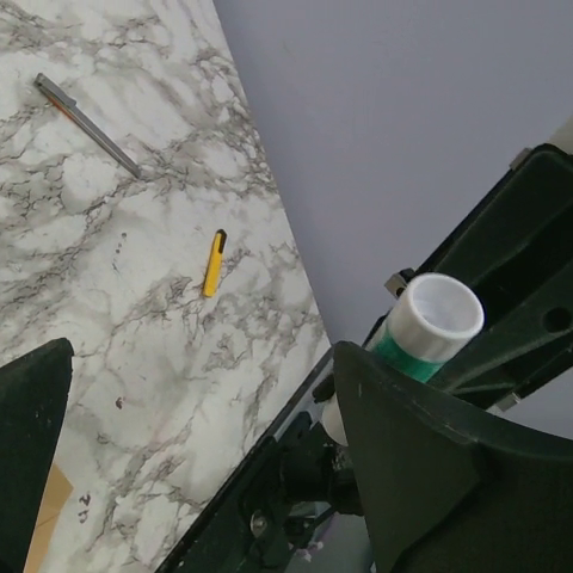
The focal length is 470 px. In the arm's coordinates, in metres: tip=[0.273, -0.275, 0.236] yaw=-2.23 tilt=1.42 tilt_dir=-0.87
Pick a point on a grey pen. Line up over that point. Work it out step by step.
Grey pen: at (43, 82)
Where the gripper would land: (202, 351)
Offset right in the picture ≈ 0.026 m (measured in the arm's xy plane; from this camera angle, the point appears left of the landing spot)
Offset up in the picture ≈ 0.282 m
Picture right, in the arm's axes = (cos(yaw), sin(yaw)) = (cos(-2.23), sin(-2.23)) = (-0.612, -0.790)
Picture up, in the arm's axes = (-sin(yaw), cos(yaw)) = (0.790, -0.612)
Move = offset right × picture right + offset up × picture up = 0.026 × (-0.612, -0.790) + 0.282 × (0.790, -0.612) = (0.207, -0.193) m
Target = tip + move = (0.273, -0.275) + (0.207, -0.193) = (0.480, -0.468) m
Length of the move = √(0.207² + (-0.193)²) = 0.283 m
Lined up to begin with (within 0.02 m)? 0.283 ≥ 0.02, so no
